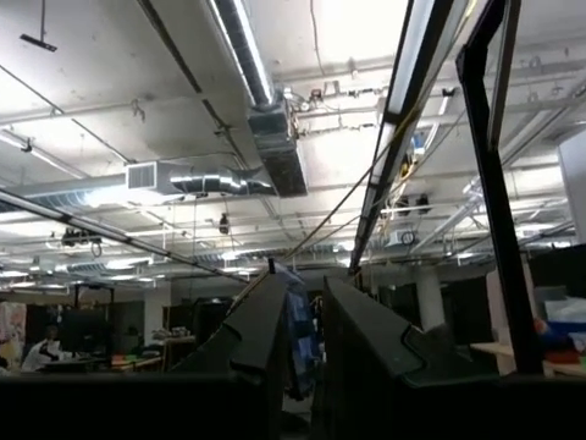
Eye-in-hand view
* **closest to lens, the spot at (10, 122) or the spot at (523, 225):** The spot at (10, 122)
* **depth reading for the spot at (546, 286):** 3.25 m
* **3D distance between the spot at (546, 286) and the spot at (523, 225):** 2.23 m
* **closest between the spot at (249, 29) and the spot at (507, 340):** The spot at (249, 29)
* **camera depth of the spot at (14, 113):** 3.09 m
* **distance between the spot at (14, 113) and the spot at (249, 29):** 2.33 m
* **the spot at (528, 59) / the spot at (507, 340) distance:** 2.14 m
